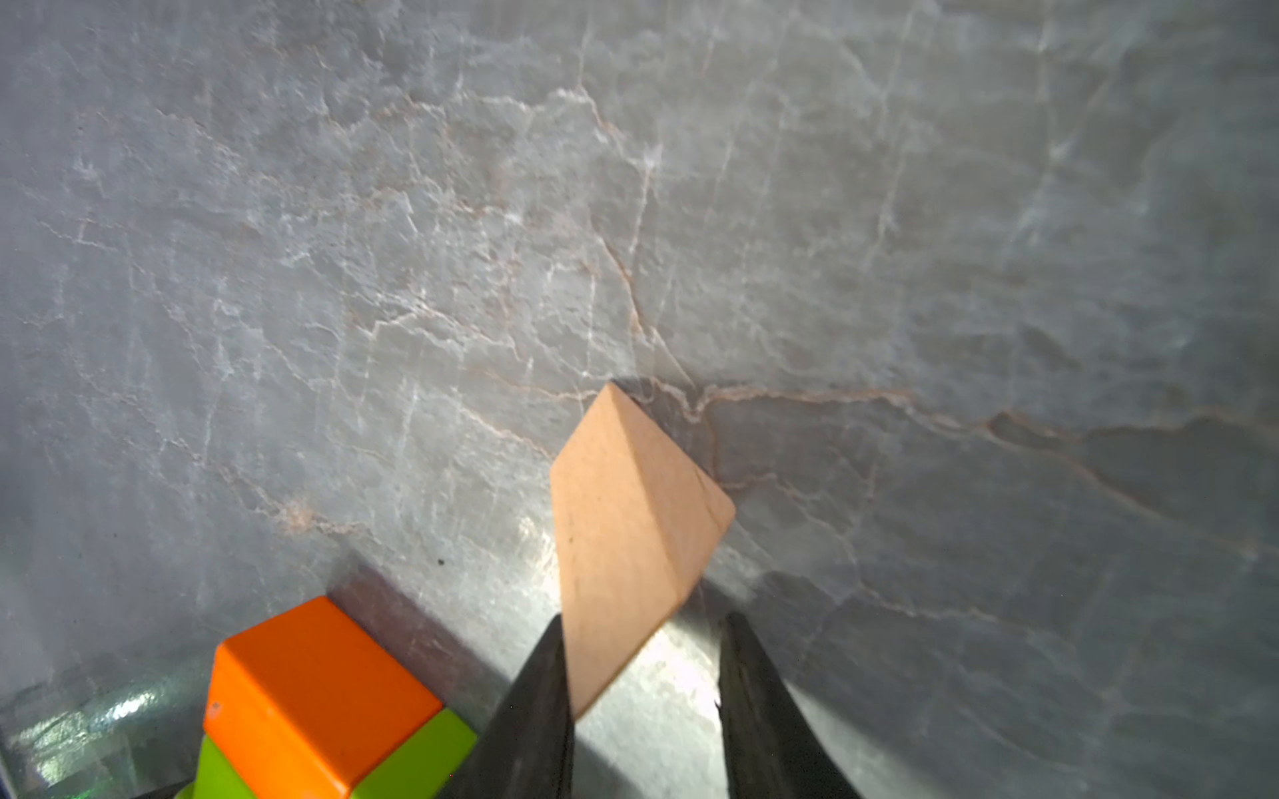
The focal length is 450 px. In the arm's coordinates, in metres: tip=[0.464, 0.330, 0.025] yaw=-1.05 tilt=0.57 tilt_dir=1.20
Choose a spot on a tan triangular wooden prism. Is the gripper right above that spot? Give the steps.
Tan triangular wooden prism: at (641, 509)
Going straight down, the gripper lands at: (662, 617)
Gap right in the image ≈ 0.004 m
Gap up in the image ≈ 0.030 m
Image right, in the arm's axes = (cos(yaw), sin(yaw)) = (cos(-1.05), sin(-1.05)) = (0.498, -0.867)
Image up, in the arm's axes = (-sin(yaw), cos(yaw)) = (0.867, 0.498)
Move = gap right × image right + gap up × image up = 0.004 × (0.498, -0.867) + 0.030 × (0.867, 0.498) = (0.028, 0.011) m
Goal = tip + move = (0.464, 0.330) + (0.028, 0.011) = (0.492, 0.341) m
Distance to move = √(0.028² + 0.011²) = 0.030 m
Lined up (within 0.02 m)? 0.030 ≥ 0.02, so no
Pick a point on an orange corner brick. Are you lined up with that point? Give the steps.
Orange corner brick: at (317, 703)
Going straight down, the gripper lands at: (662, 617)
Gap right in the image ≈ -0.093 m
Gap up in the image ≈ -0.031 m
Image right, in the arm's axes = (cos(yaw), sin(yaw)) = (cos(-1.05), sin(-1.05)) = (0.498, -0.867)
Image up, in the arm's axes = (-sin(yaw), cos(yaw)) = (0.867, 0.498)
Move = gap right × image right + gap up × image up = -0.093 × (0.498, -0.867) + (-0.031) × (0.867, 0.498) = (-0.073, 0.065) m
Goal = tip + move = (0.464, 0.330) + (-0.073, 0.065) = (0.391, 0.395) m
Distance to move = √((-0.073)² + 0.065²) = 0.098 m
Lined up (within 0.02 m)? 0.098 ≥ 0.02, so no
